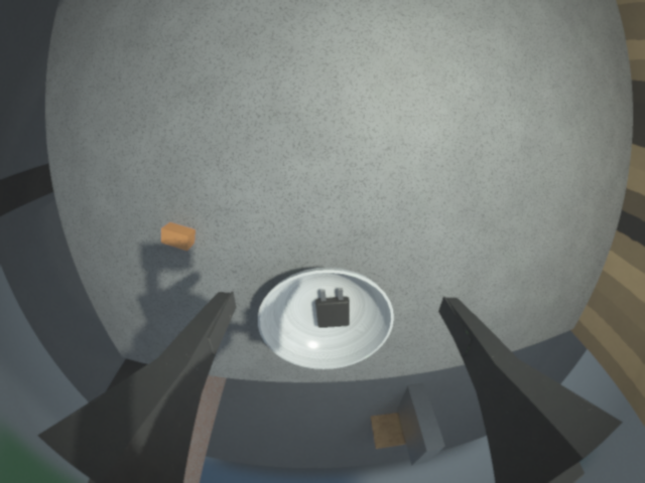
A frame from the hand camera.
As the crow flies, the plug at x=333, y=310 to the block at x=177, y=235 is 0.215 m.
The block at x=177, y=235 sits 0.266 m from the camera.
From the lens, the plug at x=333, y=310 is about 0.316 m away.
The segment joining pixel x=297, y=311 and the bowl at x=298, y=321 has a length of 0.018 m.
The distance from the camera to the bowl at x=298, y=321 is 0.342 m.
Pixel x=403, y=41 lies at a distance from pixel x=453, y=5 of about 0.098 m.
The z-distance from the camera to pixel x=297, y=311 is 0.335 m.
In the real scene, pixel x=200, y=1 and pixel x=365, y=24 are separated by 0.195 m, point to point.
